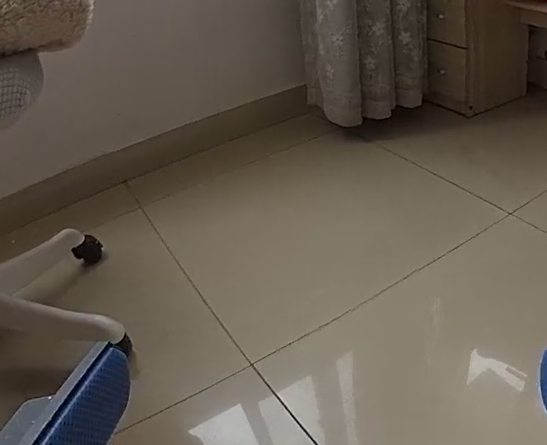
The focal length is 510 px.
the depth at pixel (401, 441)?
=> It's about 0.61 m away.
What's the camera depth reading for pixel (310, 394)?
=> The depth is 0.70 m.
How far is pixel (156, 123) from where the picture was taken?
=> Maybe 1.34 m.
Need depth of pixel (87, 241) from the camera.
=> 1.03 m.
What is the true 3D distance from pixel (87, 241) to pixel (156, 123)?
=> The distance is about 0.44 m.
